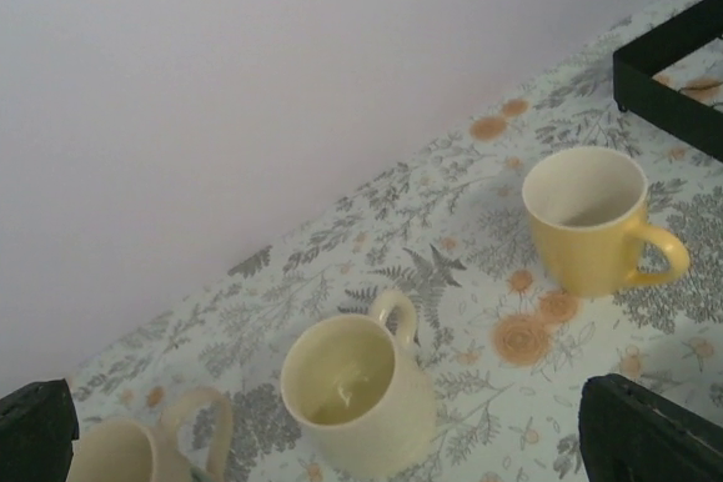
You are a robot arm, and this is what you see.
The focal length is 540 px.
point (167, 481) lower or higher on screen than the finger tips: lower
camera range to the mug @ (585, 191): 16.5 inches
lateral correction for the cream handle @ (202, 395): left
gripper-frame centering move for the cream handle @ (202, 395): 3.4 inches left, then 8.5 inches down
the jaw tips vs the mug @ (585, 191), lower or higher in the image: lower
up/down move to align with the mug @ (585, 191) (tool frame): 3.6 inches down
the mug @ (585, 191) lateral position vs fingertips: 8.1 inches right
